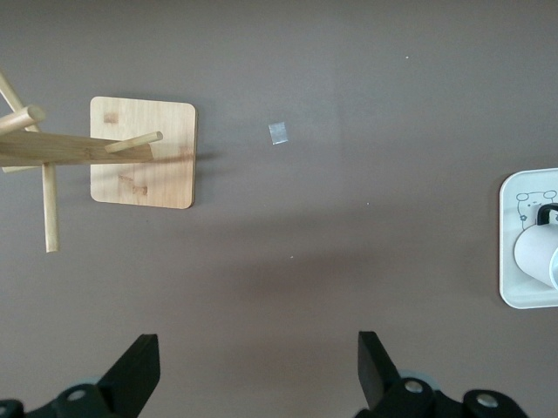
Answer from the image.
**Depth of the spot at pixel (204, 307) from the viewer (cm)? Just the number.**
55.7

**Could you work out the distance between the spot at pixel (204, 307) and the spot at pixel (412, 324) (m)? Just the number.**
0.343

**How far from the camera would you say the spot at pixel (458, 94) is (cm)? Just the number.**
49.4

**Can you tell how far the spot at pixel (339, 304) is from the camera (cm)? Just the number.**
54.8

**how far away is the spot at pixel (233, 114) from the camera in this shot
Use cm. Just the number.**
51.0

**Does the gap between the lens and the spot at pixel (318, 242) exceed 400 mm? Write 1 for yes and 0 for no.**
1

